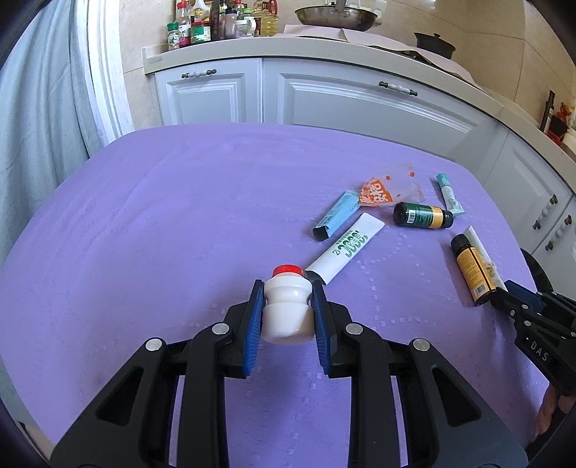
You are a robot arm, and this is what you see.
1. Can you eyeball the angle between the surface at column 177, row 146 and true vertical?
90 deg
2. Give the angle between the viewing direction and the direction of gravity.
42 deg
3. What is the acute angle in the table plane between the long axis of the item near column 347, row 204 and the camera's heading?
32 deg
